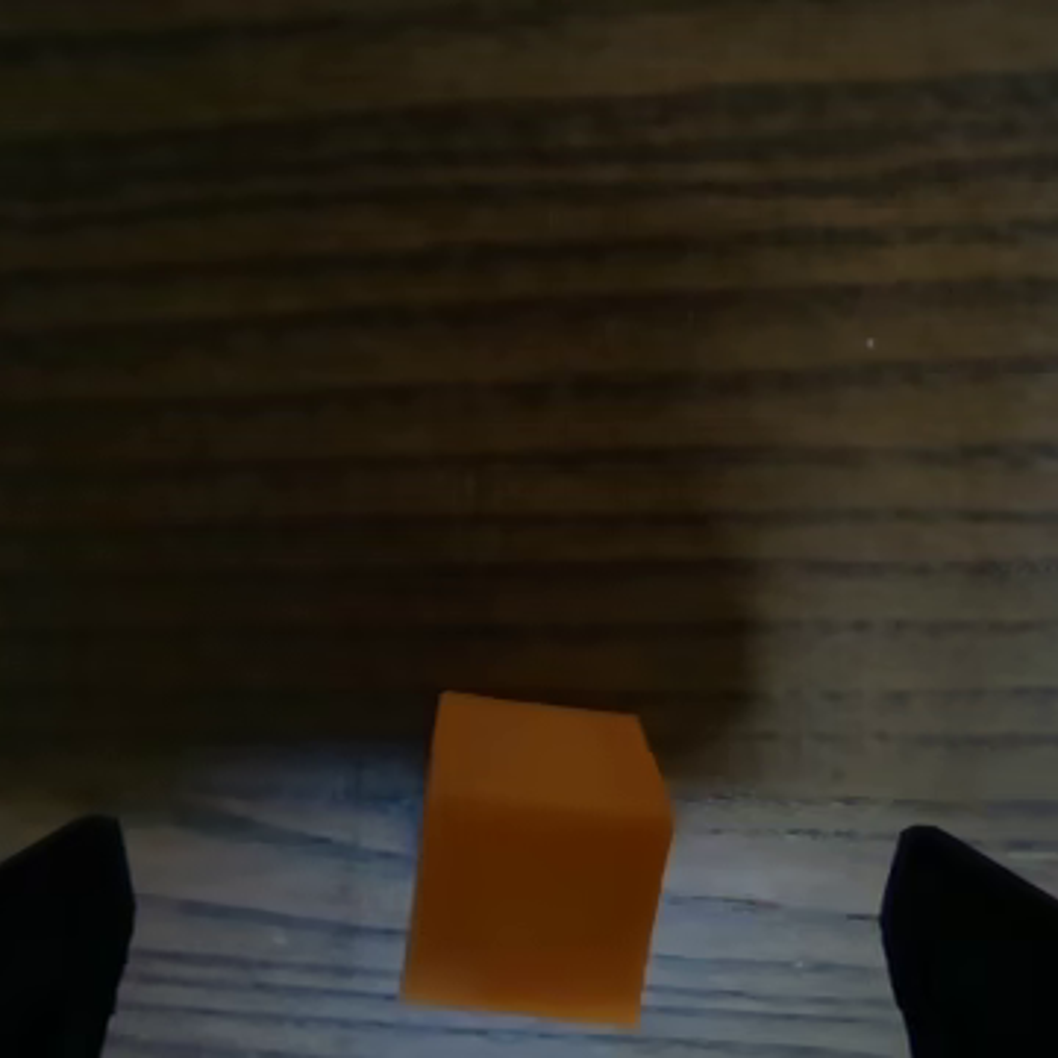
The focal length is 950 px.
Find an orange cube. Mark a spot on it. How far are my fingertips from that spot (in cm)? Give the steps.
Where the fingertips would meet: at (500, 882), depth: about 9.7 cm
Orange cube: at (533, 853), depth: about 9.7 cm
Forward = object depth - fingertip depth = 9.7 - 9.7 = 0.0 cm
Right of the fingertips: about 0.3 cm
Down from the fingertips: about -0.3 cm
Distance = sqrt(forward^2 + right^2 + down^2) = sqrt(0.0^2 + 0.3^2 + (-0.3)^2) = 0.4 cm
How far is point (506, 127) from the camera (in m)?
0.109
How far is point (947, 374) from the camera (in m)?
0.116
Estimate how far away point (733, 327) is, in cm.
11.4
